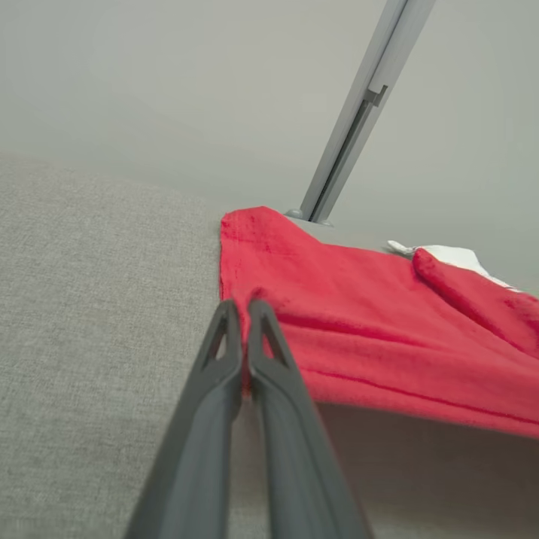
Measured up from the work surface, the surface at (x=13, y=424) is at 0 cm.
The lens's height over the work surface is 18 cm.
